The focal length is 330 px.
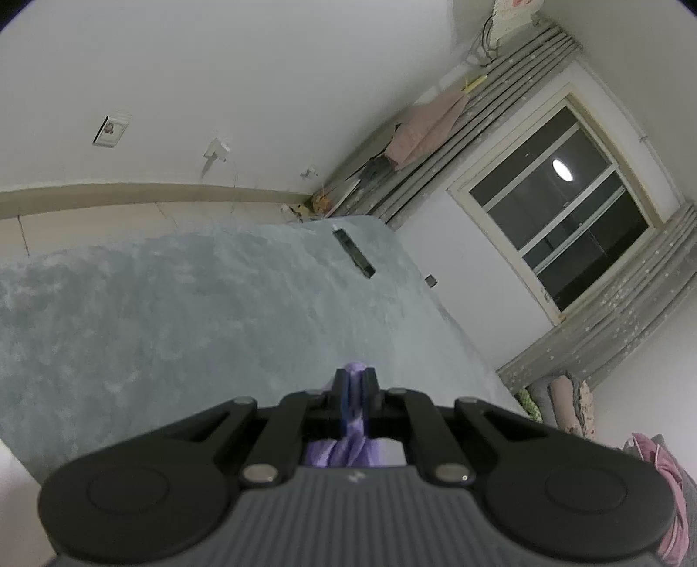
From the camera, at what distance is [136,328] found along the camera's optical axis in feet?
0.852

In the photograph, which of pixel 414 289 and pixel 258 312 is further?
pixel 414 289

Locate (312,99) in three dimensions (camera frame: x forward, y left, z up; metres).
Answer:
(1.317, 0.215, 0.948)

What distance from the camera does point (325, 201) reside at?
2.268 m

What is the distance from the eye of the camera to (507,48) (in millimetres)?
1749

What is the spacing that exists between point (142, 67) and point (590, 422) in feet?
9.455

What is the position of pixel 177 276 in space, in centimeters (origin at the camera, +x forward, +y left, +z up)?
(34.5, 21.6, 2.8)

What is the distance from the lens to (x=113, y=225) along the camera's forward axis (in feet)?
2.735

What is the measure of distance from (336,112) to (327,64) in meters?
0.433

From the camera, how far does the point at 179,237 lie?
1.272 feet

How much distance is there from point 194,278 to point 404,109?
2.328m

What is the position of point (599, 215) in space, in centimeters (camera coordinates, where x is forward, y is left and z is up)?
(213.7, -206.4, 71.6)

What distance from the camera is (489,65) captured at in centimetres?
183.6

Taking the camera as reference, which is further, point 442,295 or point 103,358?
point 442,295

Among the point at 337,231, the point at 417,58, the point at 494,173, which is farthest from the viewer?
the point at 494,173

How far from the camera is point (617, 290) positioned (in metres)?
1.938

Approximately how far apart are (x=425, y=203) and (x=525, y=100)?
1190 millimetres

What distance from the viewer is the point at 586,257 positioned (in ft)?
7.408

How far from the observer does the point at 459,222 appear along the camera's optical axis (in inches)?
92.16

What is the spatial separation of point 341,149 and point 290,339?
1881 mm

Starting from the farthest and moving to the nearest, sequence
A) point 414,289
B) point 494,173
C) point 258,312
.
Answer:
point 494,173 → point 414,289 → point 258,312

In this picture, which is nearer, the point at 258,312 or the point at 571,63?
the point at 258,312

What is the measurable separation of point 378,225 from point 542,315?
1.731m
